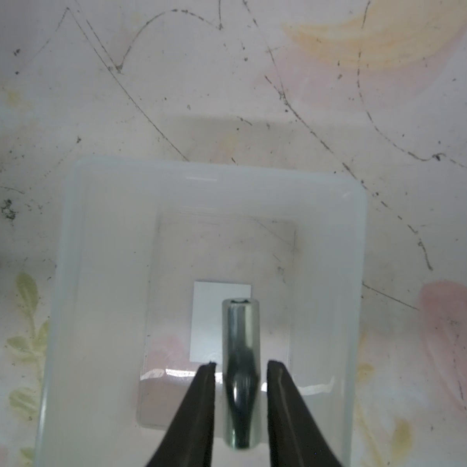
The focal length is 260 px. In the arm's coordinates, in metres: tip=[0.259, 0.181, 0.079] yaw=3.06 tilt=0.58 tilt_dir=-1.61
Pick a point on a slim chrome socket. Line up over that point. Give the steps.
Slim chrome socket: at (241, 343)
Going straight down, the gripper lands at: (239, 377)
Error right in the picture ≈ 0.001 m
Error up in the picture ≈ 0.014 m
Picture right, in the arm's axes = (cos(yaw), sin(yaw)) = (cos(3.06), sin(3.06)) = (-0.997, 0.082)
Picture up, in the arm's axes = (-sin(yaw), cos(yaw)) = (-0.082, -0.997)
Move = error right × picture right + error up × picture up = 0.001 × (-0.997, 0.082) + 0.014 × (-0.082, -0.997) = (-0.002, -0.014) m
New position = tip + move = (0.259, 0.181) + (-0.002, -0.014) = (0.257, 0.167) m
Distance to move = √((-0.002)² + (-0.014)²) = 0.014 m
Lined up to begin with (within 0.02 m)? 0.014 < 0.02, so yes
